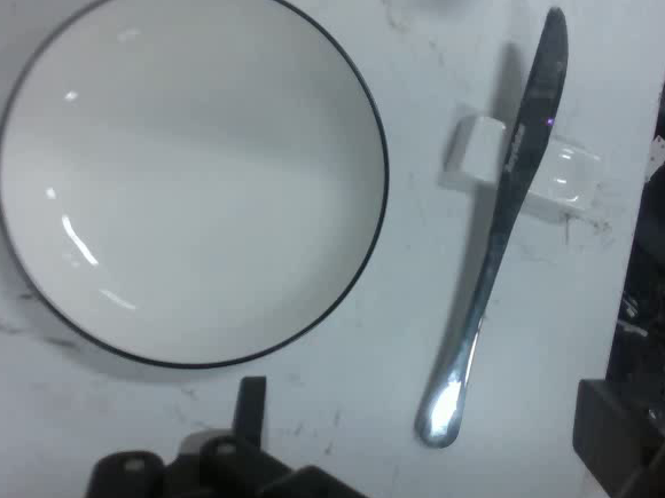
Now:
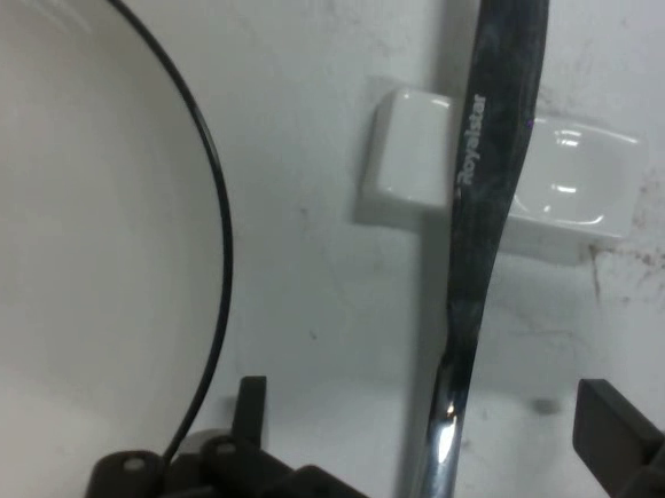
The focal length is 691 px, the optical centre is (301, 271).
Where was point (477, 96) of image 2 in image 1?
[521, 125]
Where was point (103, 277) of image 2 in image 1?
[301, 200]
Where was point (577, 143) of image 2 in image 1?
[570, 157]
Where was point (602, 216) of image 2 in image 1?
[577, 197]
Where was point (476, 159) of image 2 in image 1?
[515, 159]
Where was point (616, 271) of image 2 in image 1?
[578, 230]
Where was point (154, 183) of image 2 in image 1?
[335, 151]
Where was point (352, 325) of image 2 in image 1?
[432, 243]
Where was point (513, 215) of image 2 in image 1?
[530, 191]
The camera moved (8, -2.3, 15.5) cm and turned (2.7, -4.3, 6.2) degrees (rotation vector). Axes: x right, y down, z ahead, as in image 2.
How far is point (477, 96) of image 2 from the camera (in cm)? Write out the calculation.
Match in image 1: (521, 125)
Lens distortion: small
With the camera's turn undone = (521, 125) rotated by (-2.7, 4.3, -6.2) degrees = (561, 129)
Shift in x = 561 - 477 = 84 px
Pixels from centre = 561 - 301 = 260 px
Depth = (focal length * move right - pixels from centre * move ahead) / shift = (691 * 8 - 260 * 15.5) / 84 = (5528 - 4030) / 84 = 1498 / 84 = 17.8 cm
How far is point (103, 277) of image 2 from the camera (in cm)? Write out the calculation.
Match in image 1: (301, 200)
Lens distortion: small
With the camera's turn undone = (301, 200) rotated by (-2.7, 4.3, -6.2) degrees = (347, 230)
Shift in x = 347 - 103 = 244 px
Pixels from centre = 347 - 301 = 46 px
Depth = (focal length * move right - pixels from centre * move ahead) / shift = (691 * 8 - 46 * 15.5) / 244 = (5528 - 713) / 244 = 4815 / 244 = 19.7 cm
